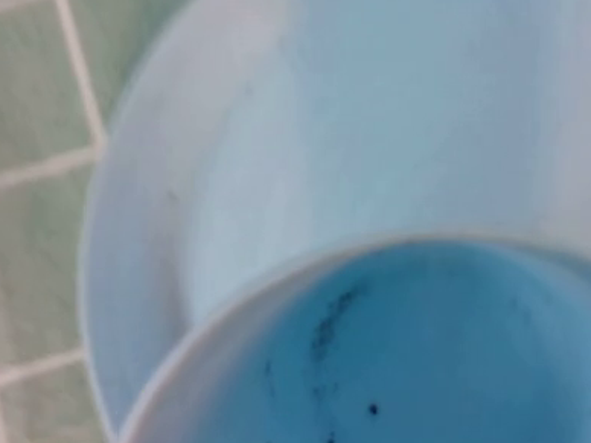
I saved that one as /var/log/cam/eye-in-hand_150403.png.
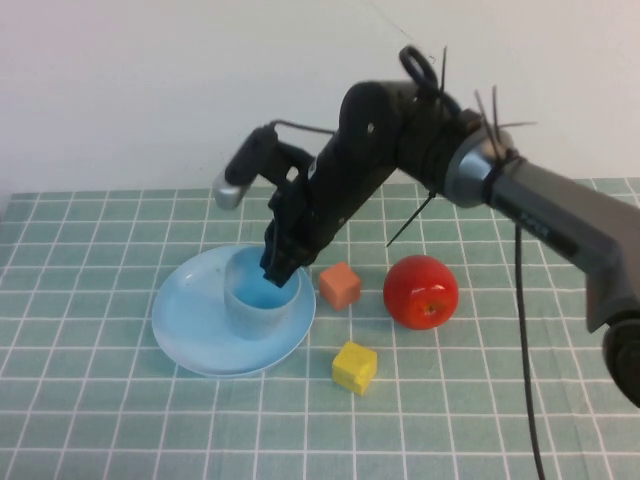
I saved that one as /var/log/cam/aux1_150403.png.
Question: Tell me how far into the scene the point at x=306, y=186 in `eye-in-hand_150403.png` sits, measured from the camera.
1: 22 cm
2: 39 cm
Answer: 1

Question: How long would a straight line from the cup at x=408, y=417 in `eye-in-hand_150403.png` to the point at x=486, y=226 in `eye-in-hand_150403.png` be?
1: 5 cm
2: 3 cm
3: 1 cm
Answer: 1

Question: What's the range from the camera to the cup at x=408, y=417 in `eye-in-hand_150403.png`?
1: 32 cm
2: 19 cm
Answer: 2

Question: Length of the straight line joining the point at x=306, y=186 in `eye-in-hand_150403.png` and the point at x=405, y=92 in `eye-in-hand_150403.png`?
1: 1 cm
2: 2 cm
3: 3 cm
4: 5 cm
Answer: 3

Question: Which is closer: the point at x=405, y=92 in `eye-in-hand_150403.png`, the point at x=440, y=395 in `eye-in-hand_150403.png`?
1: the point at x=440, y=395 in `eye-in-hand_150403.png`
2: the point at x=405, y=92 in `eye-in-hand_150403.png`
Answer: 1

